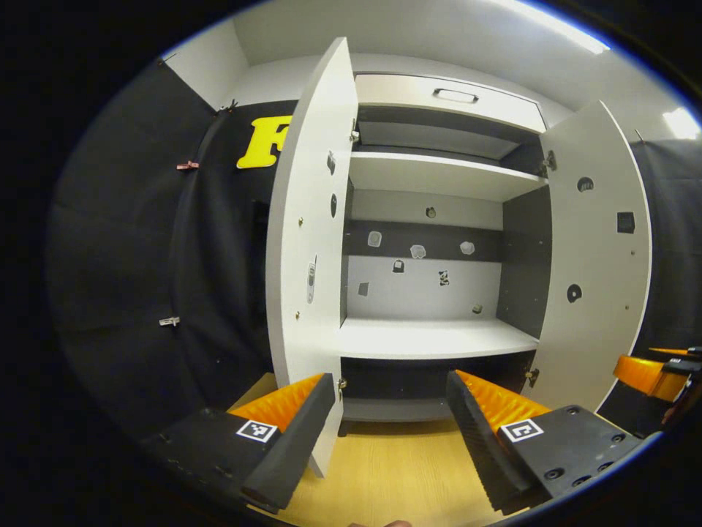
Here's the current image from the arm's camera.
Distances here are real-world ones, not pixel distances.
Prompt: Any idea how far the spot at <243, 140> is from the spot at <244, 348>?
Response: About 90.1 cm, straight-line.

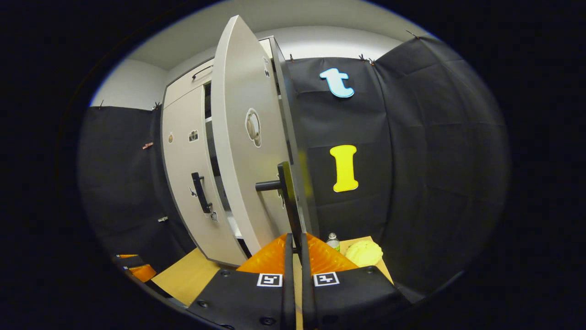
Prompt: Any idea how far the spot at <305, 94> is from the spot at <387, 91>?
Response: About 57.8 cm, straight-line.

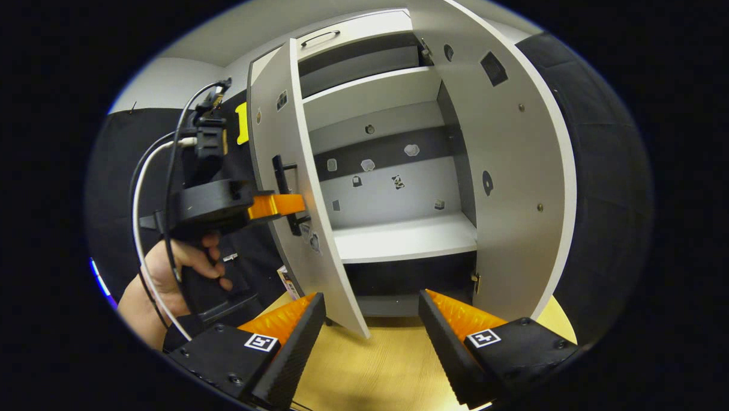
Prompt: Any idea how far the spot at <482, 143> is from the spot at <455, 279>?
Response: About 48.3 cm, straight-line.

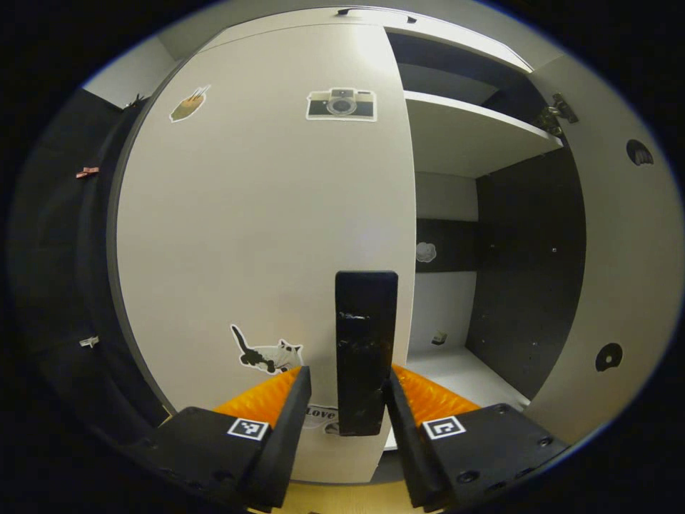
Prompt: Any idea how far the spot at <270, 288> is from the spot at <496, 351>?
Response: About 43.9 cm, straight-line.

